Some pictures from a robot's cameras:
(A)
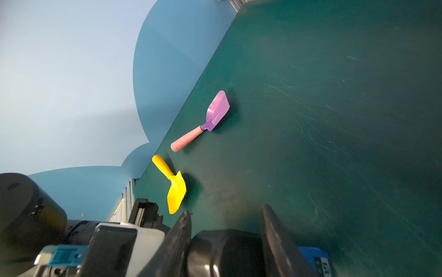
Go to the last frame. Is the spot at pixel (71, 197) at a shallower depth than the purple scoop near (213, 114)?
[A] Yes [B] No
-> B
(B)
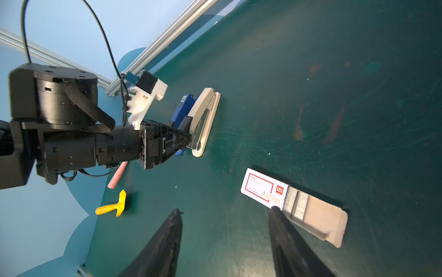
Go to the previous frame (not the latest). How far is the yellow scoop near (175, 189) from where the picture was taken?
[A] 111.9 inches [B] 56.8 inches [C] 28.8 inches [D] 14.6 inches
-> D
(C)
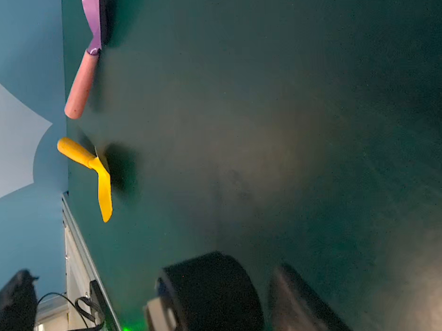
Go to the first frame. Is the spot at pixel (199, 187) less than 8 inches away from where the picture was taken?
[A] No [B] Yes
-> A
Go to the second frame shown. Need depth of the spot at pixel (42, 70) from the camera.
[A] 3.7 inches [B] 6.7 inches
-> B
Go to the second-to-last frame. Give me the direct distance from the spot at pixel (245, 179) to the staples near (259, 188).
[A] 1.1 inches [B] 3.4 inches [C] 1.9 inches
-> A
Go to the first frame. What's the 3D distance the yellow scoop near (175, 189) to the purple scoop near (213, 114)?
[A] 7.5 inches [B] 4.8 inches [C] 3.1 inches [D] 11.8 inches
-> A
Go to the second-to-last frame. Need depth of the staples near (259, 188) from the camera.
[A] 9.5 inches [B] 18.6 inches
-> A
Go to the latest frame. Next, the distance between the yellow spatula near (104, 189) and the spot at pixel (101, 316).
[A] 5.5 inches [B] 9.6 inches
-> B
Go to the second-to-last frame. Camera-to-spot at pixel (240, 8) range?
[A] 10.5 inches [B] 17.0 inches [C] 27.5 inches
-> B
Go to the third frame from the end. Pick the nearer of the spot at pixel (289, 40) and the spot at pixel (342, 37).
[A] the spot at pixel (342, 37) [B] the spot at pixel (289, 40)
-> A
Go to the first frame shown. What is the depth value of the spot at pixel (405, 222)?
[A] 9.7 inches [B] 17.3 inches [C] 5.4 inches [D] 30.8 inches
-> C
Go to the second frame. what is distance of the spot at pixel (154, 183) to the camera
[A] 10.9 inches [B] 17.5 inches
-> B
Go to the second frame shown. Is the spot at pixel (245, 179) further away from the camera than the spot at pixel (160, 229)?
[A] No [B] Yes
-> B
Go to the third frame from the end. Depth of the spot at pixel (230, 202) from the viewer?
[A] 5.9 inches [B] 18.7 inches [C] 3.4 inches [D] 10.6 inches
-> D
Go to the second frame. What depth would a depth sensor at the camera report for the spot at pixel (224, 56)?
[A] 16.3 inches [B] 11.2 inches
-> A
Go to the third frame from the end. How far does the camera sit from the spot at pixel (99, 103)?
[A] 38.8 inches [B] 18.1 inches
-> B
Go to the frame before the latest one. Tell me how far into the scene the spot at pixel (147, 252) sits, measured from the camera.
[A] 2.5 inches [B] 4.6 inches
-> A
